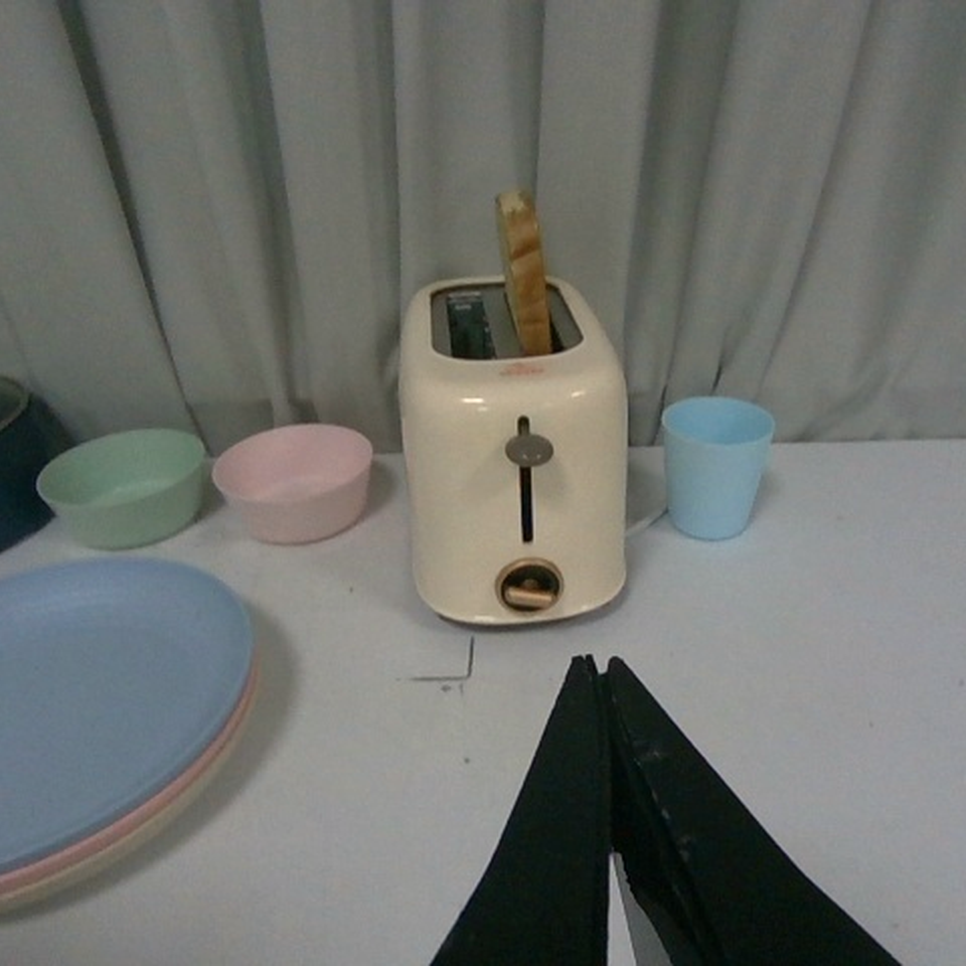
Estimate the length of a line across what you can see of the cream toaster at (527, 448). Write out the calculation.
True size ~ 12.4 cm
Opposite edges: (405, 456), (626, 442)
Apparent size = sqrt((626 - 405)**2 + (456 - 442)**2) = 221 px
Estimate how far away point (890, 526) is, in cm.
57.7
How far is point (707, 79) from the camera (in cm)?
53.0
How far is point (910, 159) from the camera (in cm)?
55.1
